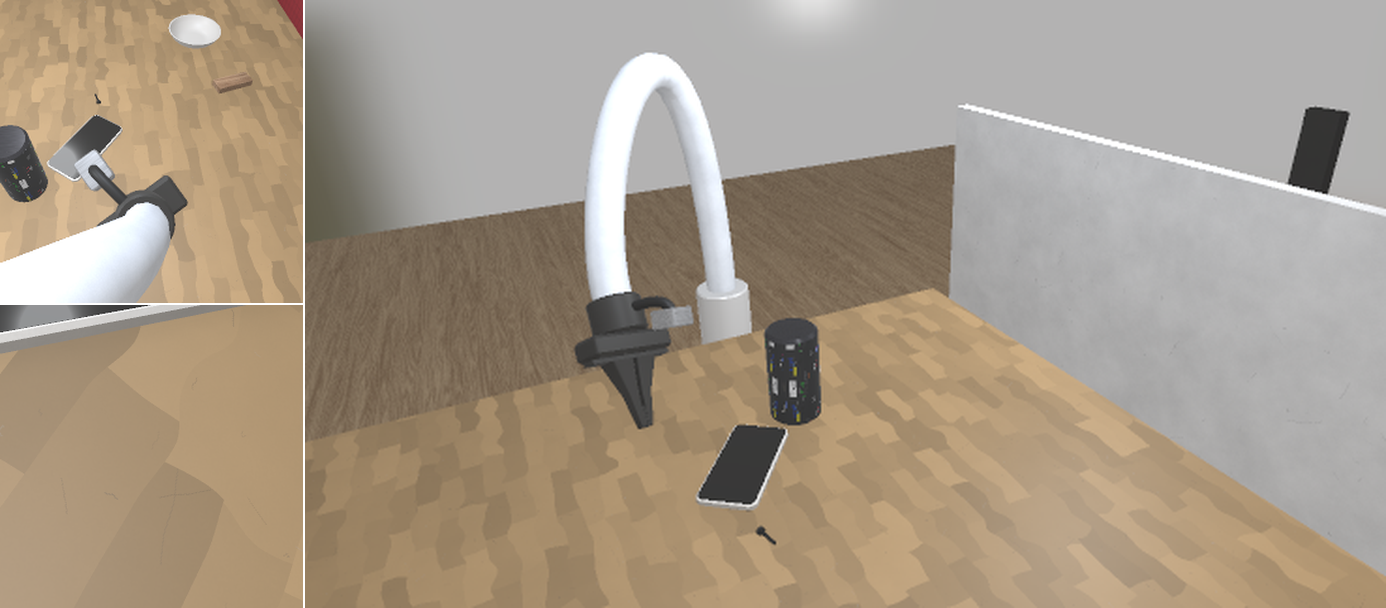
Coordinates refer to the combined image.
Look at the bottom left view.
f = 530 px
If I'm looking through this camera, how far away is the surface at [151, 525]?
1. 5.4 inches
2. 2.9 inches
1. 5.4 inches
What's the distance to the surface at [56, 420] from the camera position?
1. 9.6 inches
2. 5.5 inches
2. 5.5 inches
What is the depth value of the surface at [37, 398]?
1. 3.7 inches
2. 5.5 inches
2. 5.5 inches
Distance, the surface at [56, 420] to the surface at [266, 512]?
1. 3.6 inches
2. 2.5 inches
2. 2.5 inches
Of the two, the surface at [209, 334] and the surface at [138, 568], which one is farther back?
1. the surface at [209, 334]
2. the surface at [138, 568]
1. the surface at [209, 334]
